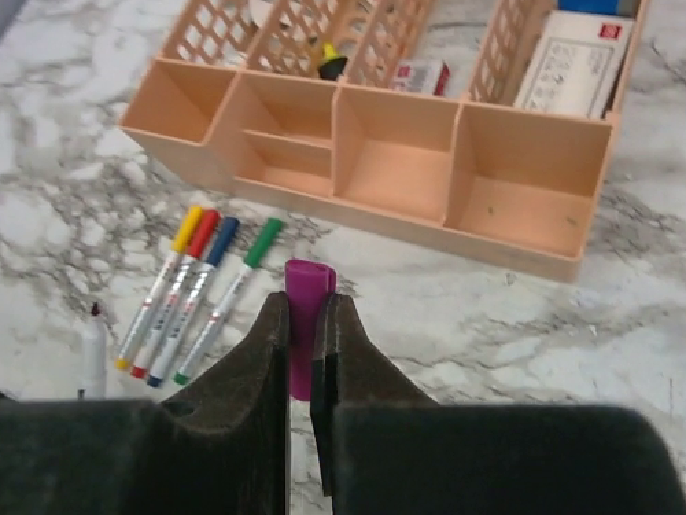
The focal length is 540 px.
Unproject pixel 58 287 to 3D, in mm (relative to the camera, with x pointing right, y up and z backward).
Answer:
(-250, -26, -469)

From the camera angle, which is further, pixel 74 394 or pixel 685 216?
pixel 74 394

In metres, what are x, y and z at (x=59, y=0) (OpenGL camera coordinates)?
(-0.342, 0.309, -0.629)

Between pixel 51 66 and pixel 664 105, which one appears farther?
pixel 51 66

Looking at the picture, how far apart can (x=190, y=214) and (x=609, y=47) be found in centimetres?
32.9

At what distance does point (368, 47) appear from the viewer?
1.181 feet

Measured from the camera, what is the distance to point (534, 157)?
33.4 centimetres

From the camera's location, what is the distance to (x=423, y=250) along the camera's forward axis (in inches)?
14.97

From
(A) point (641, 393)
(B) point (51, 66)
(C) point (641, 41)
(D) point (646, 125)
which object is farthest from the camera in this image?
(B) point (51, 66)

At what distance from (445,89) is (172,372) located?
0.962 ft

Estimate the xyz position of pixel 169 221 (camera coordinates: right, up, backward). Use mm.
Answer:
(-148, 30, -457)

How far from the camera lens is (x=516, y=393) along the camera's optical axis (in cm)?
33.1

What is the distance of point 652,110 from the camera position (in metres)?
0.366

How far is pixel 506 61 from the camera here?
1.241 ft

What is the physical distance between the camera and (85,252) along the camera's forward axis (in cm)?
47.4

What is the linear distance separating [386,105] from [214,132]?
11.7cm

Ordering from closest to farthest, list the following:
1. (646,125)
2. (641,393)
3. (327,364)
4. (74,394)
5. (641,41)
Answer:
1. (327,364)
2. (641,393)
3. (646,125)
4. (641,41)
5. (74,394)

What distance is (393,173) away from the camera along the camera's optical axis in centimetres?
37.9

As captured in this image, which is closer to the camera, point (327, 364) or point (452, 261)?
point (327, 364)

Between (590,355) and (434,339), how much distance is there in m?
0.094

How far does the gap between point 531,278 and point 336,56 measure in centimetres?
23.9

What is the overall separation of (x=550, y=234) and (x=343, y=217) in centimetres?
14.1

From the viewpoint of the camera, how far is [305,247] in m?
0.409
